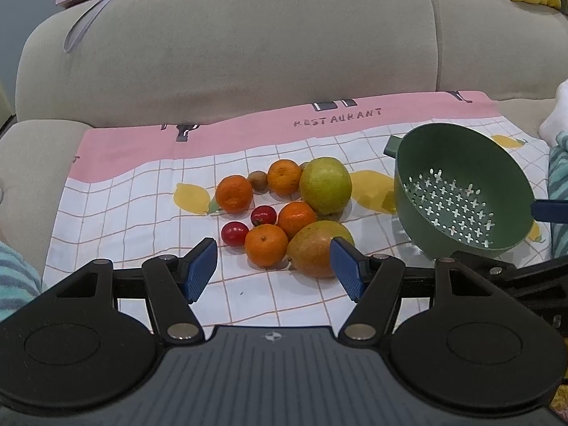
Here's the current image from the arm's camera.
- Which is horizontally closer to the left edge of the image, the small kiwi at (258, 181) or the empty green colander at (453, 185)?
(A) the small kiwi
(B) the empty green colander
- A
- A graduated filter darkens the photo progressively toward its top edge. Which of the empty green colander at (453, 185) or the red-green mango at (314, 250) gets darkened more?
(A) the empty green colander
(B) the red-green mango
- A
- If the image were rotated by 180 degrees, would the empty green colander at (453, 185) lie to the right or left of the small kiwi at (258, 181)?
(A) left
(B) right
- A
